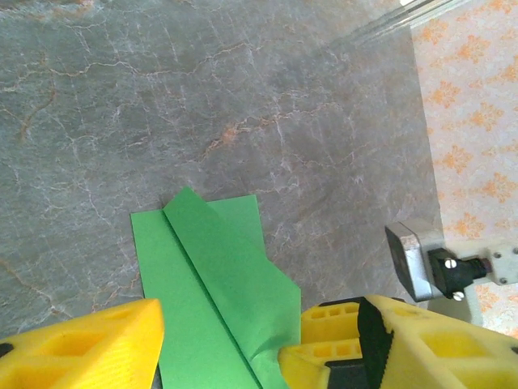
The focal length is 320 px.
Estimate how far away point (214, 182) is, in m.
0.216
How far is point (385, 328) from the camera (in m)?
0.074
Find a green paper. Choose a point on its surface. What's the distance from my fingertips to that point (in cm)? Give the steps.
Where the fingertips would meet: at (259, 313), depth ≈ 9.4 cm
Green paper: at (256, 299), depth ≈ 20.0 cm
Ahead = object depth − fingertip depth = 20.0 − 9.4 = 10.6 cm
Right of the fingertips ≈ -0.1 cm
Down from the fingertips ≈ 3.1 cm
Distance = √(ahead² + right² + down²) = √(10.6² + (-0.1)² + 3.1²) = 11.0 cm
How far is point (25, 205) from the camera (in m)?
0.137
